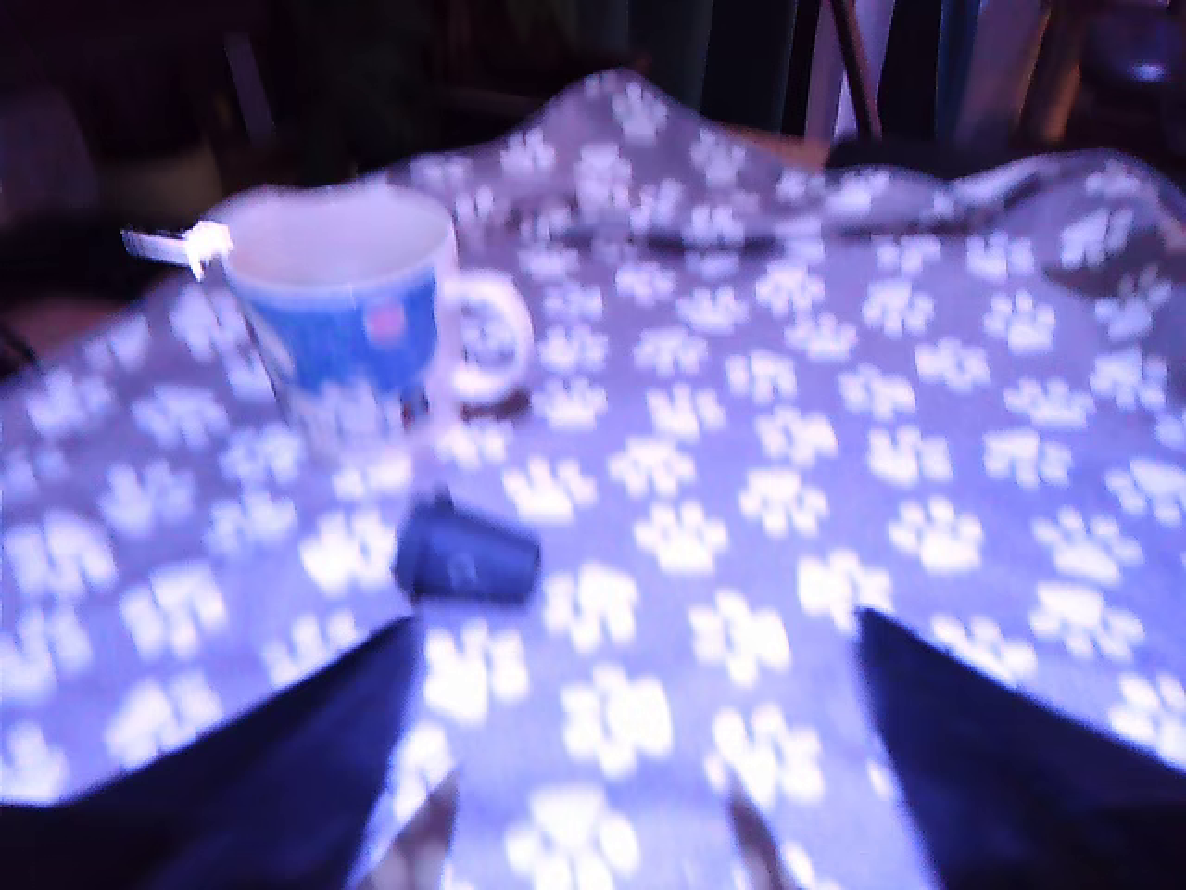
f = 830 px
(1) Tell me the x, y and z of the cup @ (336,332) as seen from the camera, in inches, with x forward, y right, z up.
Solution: (11.1, -3.5, 1.6)
